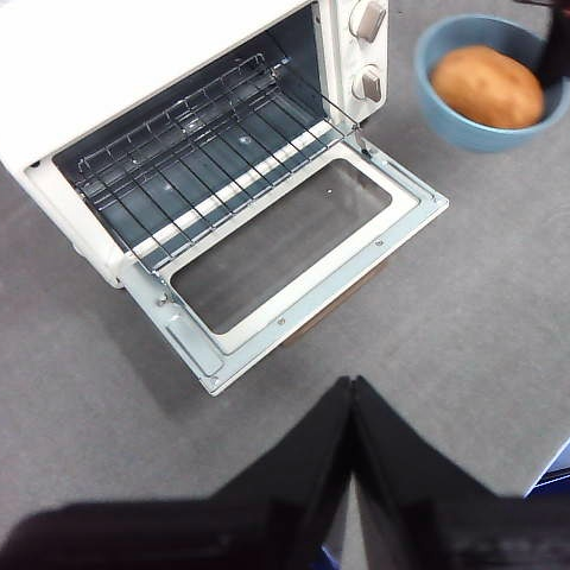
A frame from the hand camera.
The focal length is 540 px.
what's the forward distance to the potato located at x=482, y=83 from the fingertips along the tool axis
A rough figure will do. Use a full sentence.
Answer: Measured along the approach axis, the fingertips are short of the potato located at x=482, y=83 by 337 millimeters.
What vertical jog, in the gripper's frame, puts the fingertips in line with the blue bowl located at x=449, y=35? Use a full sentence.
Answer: The up/down move of the end effector in its own frame that lines it up with the blue bowl located at x=449, y=35 is 109 millimeters up.
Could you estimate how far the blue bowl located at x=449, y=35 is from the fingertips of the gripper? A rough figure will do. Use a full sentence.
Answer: The blue bowl located at x=449, y=35 is located 420 millimeters from the end effector's fingertips.
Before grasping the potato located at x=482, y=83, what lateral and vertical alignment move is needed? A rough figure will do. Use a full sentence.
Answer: The lateral and vertical move bringing the gripper in line with the potato located at x=482, y=83 is 100 millimeters to the right and 71 millimeters up.
